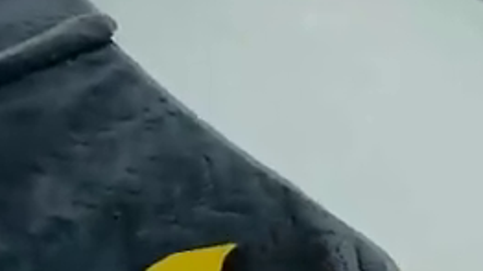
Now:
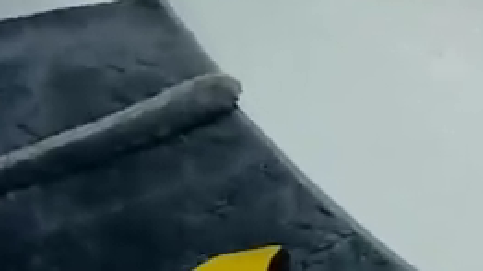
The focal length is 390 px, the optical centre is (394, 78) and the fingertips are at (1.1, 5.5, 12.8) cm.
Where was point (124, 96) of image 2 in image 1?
[30, 35]
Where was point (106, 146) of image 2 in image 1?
[13, 66]
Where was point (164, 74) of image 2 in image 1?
[61, 19]
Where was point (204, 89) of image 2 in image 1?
[86, 24]
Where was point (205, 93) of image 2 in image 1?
[86, 27]
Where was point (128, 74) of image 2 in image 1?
[36, 26]
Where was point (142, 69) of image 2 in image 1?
[48, 22]
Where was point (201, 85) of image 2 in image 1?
[84, 21]
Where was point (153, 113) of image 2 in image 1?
[48, 41]
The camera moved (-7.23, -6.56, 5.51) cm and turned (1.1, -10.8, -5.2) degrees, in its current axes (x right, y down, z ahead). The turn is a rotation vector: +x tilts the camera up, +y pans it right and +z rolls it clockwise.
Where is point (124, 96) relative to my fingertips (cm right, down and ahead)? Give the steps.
Same point in image 1: (30, 35)
Lens distortion: too large to triangulate
Estimated depth ≈ 21.5 cm
Right of the camera ≈ -18.1 cm
Down from the camera ≈ 1.2 cm
Offset = (right, down, depth) − fingertips = (-18.1, 1.2, 21.5) − (1.1, 5.5, 12.8) = (-19.2, -4.3, 8.7) cm
Between the fingers? no
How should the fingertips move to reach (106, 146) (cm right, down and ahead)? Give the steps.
Same point in image 1: (13, 66)
Lens distortion: too large to triangulate
Estimated depth ≈ 17.2 cm
Right of the camera ≈ -16.2 cm
Down from the camera ≈ 3.8 cm
Offset = (right, down, depth) − fingertips = (-16.2, 3.8, 17.2) − (1.1, 5.5, 12.8) = (-17.3, -1.7, 4.4) cm
Between the fingers? no
